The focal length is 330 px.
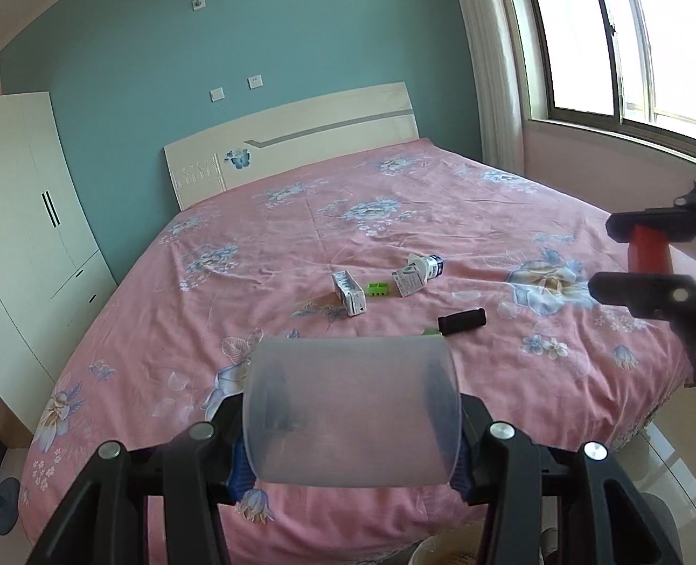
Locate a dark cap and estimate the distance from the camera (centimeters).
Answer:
(436,266), 70.6 centimeters

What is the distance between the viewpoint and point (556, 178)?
67.07 inches

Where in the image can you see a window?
(675,26)

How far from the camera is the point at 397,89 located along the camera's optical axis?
6.740 feet

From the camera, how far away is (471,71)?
81.91 inches

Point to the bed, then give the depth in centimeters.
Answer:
[298, 230], 117.6 centimeters

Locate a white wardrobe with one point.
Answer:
(1, 230)

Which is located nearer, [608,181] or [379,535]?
[379,535]

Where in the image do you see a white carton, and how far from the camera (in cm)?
[349,292], 65.1 cm

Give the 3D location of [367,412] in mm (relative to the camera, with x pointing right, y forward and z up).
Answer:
(5, 79, -33)

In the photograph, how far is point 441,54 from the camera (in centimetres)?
199.6

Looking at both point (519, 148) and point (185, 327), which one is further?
point (519, 148)

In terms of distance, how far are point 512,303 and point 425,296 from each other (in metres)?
0.184

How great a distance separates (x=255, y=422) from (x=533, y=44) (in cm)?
247.2

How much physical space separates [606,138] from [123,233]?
10.887ft

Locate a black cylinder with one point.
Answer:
[462,320]

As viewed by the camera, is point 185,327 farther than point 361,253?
No

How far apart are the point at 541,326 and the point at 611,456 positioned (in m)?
0.520

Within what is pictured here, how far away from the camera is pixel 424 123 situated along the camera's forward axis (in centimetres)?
223.2

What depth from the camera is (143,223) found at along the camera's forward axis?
2200 millimetres

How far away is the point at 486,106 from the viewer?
1979mm

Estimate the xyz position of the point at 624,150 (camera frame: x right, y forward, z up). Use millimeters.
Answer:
(1368, 1110, 665)

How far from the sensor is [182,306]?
2.845ft
